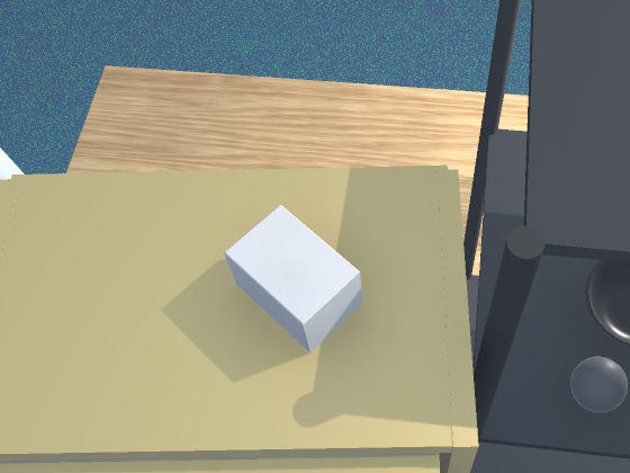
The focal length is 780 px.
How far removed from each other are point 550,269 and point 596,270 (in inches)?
1.57

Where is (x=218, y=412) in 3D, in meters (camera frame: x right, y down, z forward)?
(-0.046, 0.085, 0.384)

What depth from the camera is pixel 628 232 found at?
0.309m

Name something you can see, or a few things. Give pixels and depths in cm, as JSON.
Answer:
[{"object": "ball", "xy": [599, 384], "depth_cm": 52.9}, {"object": "block", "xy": [295, 277], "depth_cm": 37.6}]

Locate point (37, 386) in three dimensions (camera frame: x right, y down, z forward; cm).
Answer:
(-13.7, 7.5, 40.0)

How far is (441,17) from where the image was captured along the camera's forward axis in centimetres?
241.9

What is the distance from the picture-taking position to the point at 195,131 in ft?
3.605

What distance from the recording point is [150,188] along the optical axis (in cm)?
45.4

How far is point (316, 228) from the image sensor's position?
431 mm

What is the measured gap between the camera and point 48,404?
395mm

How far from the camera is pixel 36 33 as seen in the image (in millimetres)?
2525

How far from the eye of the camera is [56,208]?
0.453 m
